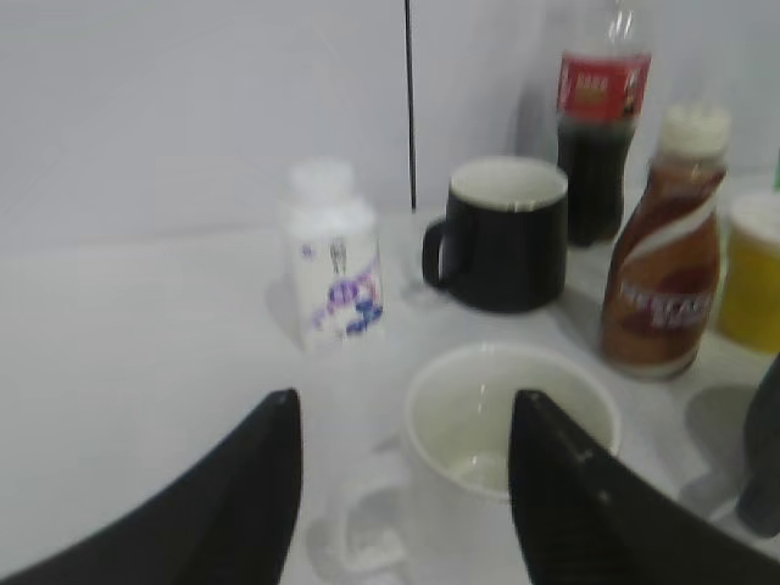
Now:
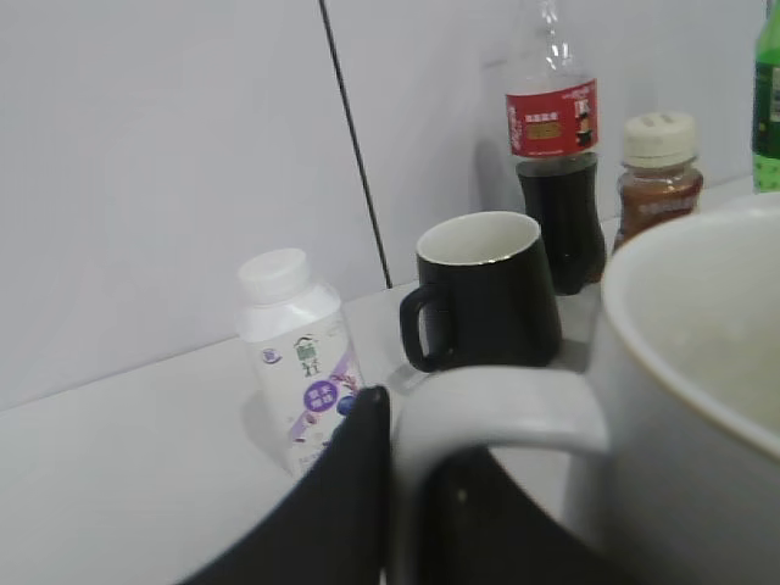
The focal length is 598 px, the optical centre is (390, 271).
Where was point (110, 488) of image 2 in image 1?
[145, 336]
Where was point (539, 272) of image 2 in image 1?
[557, 225]
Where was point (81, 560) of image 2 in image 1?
[117, 389]
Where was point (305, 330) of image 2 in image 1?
[340, 237]
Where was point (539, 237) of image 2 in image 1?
[564, 195]
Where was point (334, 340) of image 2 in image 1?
[364, 249]
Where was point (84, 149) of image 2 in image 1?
[159, 23]
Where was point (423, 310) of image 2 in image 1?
[445, 239]
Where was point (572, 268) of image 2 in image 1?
[587, 226]
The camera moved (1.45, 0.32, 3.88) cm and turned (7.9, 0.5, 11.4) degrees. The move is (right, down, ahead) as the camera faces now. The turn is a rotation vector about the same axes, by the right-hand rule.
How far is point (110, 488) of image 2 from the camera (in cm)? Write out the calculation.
In image 1: (145, 336)
Lens distortion: small
Corrected for the turn = (145, 336) rotated by (-7.9, -0.5, -11.4) degrees = (158, 471)
Shift in x = 158 - 110 = 48 px
Pixels from centre = 158 - 390 = -232 px
Depth = (focal length * move right - pixels from centre * move ahead) / shift = (598 * 1.45 - (-232) * 3.88) / 48 = (867.1 - (-900.16)) / 48 = 1767.26 / 48 = 36.8 cm
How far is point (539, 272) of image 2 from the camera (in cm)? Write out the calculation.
In image 1: (557, 225)
Lens distortion: small
Corrected for the turn = (557, 225) rotated by (-7.9, -0.5, -11.4) degrees = (546, 276)
Shift in x = 546 - 539 = 7 px, too small to triangulate
Depth by eye ~ 37.0 cm
